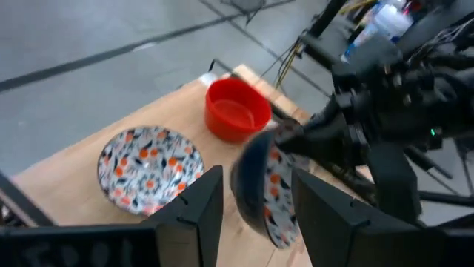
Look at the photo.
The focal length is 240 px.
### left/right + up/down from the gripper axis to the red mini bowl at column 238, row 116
Left by 1 centimeter and down by 7 centimeters

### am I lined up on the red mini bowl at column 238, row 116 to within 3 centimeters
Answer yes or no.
No

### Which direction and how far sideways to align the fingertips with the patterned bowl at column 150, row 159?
Left by 13 centimeters

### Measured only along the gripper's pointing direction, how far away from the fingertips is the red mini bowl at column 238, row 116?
About 36 centimeters

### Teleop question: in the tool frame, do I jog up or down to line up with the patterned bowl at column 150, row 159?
Down

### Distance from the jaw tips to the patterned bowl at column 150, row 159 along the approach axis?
About 19 centimeters

